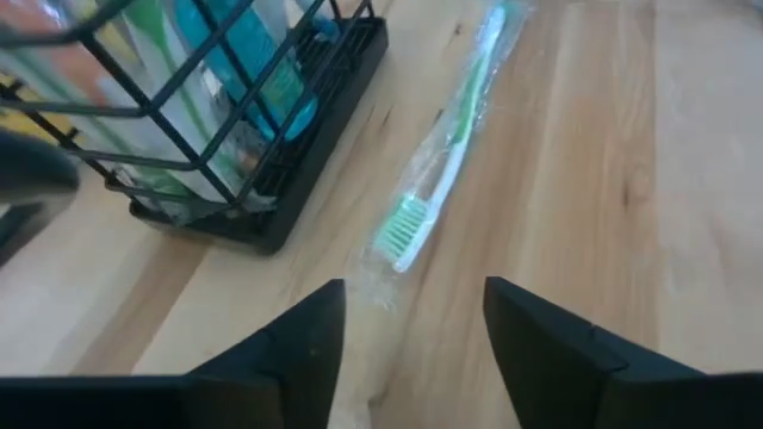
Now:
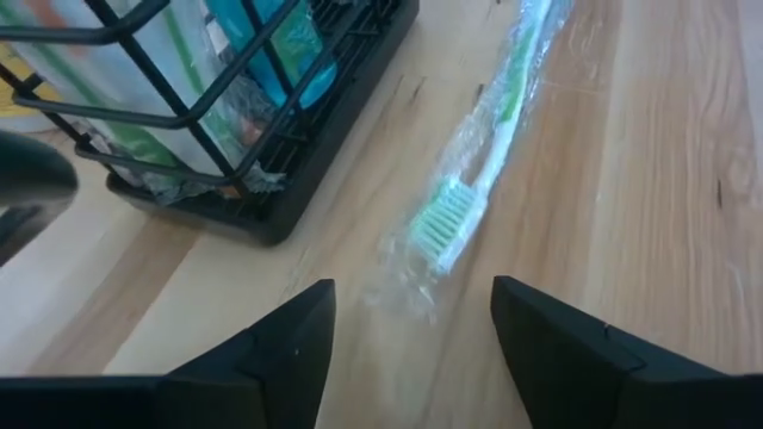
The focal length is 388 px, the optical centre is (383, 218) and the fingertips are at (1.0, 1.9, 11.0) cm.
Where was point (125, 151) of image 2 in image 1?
[146, 184]
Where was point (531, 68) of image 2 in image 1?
[479, 96]
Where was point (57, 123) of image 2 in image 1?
[93, 166]
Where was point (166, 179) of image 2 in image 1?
[180, 205]
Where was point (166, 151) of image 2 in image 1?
[180, 184]
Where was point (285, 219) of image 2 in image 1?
[278, 233]
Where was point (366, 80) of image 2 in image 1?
[342, 111]
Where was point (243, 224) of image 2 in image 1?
[245, 239]
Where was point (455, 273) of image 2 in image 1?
[412, 271]
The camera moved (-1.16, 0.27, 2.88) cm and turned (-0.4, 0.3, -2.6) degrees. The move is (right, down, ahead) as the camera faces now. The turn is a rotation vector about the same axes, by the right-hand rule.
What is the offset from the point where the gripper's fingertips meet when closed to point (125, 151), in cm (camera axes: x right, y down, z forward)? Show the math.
In image 1: (146, 184)
Lens distortion: small
Corrected for the turn = (146, 184) rotated by (0.4, -0.3, 2.6) degrees = (145, 170)
Shift in x = 145 - 125 = 20 px
Pixels from centre = 145 - 383 = -238 px
Depth = (focal length · move right - pixels from centre · move ahead) / shift = (388 · (-1.16) - (-238) · 2.88) / 20 = (-450.08 - (-685.44)) / 20 = 235.36 / 20 = 11.8 cm
Right of the camera ≈ -8.0 cm
Down from the camera ≈ -2.0 cm
Offset = (right, down, depth) - fingertips = (-8.0, -2.0, 11.8) - (1.0, 1.9, 11.0) = (-9.0, -3.9, 0.8) cm
Between the fingers? no
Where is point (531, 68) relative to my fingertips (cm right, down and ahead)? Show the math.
In image 1: (479, 96)
Lens distortion: small
Corrected for the turn = (479, 96) rotated by (0.4, -0.3, 2.6) degrees = (483, 98)
Shift in x = 483 - 531 = -48 px
Pixels from centre = 483 - 383 = 100 px
Depth = (focal length · move right - pixels from centre · move ahead) / shift = (388 · (-1.16) - 100 · 2.88) / (-48) = (-450.08 - 288) / (-48) = -738.08 / (-48) = 15.4 cm
Right of the camera = (x - centre x) · depth / focal length = (531 - 383) · 15.4 / 388 = 5.9 cm
Down from the camera = (y - centre y) · depth / focal length = (68 - 218) · 15.4 / 388 = -6.0 cm
Offset = (right, down, depth) - fingertips = (5.9, -6.0, 15.4) - (1.0, 1.9, 11.0) = (4.9, -7.9, 4.4) cm
Between the fingers? no
